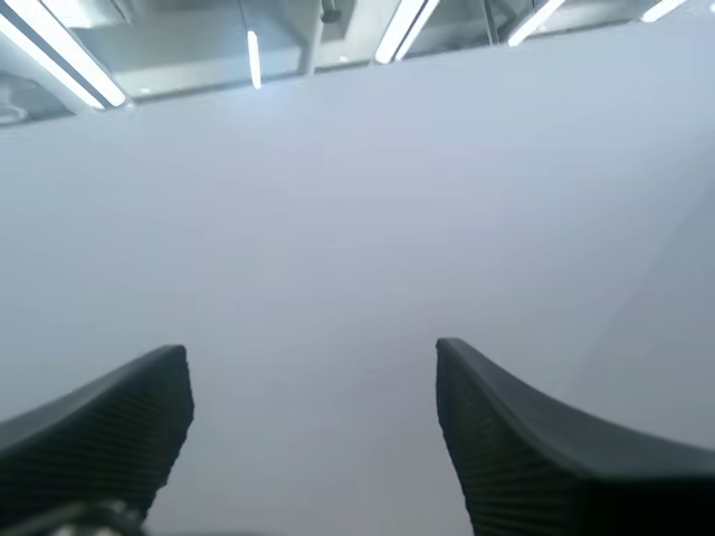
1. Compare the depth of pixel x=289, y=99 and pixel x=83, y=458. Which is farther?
Pixel x=289, y=99.
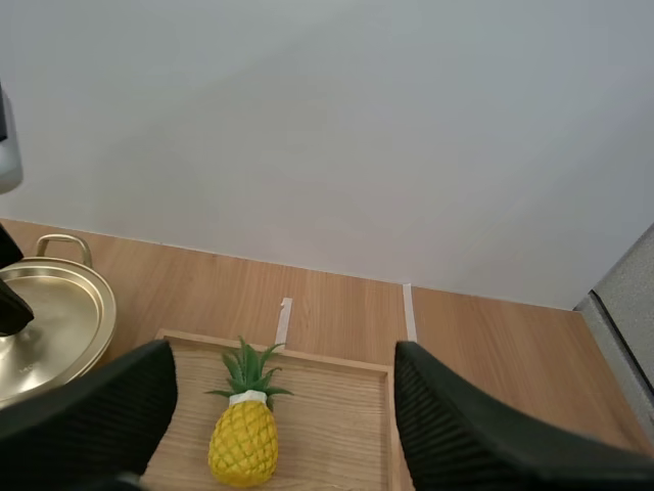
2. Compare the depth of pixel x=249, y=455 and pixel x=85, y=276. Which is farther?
Pixel x=85, y=276.
